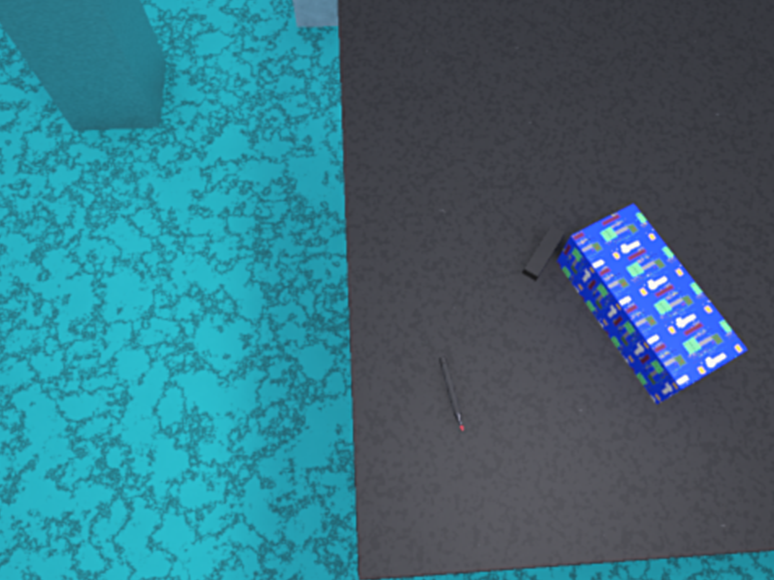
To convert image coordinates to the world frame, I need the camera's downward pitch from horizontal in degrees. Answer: 67
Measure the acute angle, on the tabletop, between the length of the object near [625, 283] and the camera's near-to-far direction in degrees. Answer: 29
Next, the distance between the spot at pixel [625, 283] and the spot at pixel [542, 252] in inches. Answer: 5.4
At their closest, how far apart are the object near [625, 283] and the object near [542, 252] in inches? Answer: 0.4
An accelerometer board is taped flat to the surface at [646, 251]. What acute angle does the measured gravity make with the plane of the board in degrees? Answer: 90
